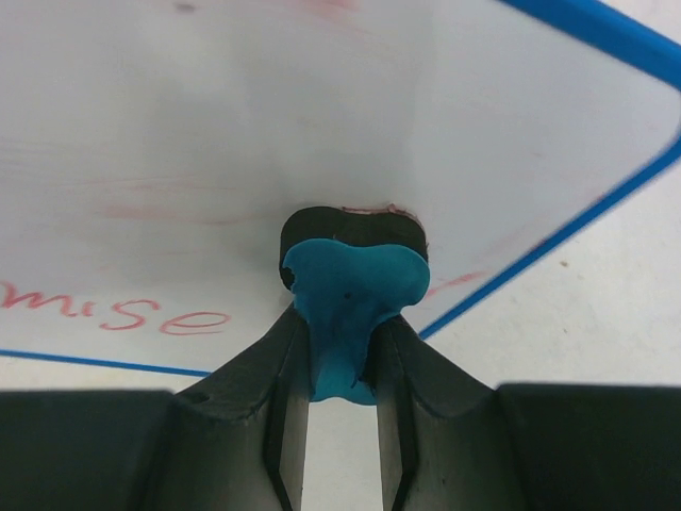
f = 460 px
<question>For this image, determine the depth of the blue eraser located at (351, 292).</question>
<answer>115 mm</answer>
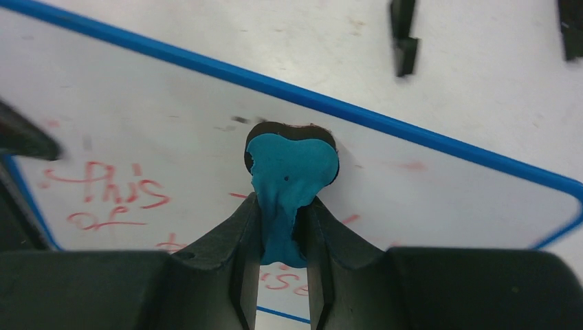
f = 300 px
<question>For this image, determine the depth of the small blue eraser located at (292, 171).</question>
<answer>117 mm</answer>
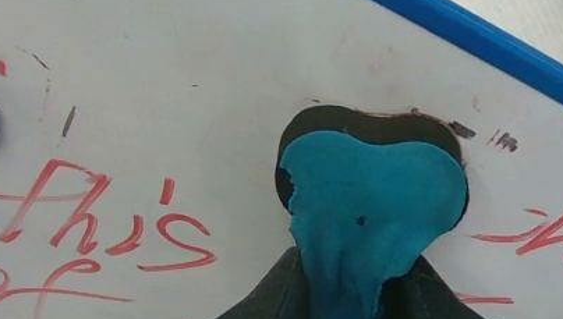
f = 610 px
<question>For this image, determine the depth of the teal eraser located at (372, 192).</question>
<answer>116 mm</answer>
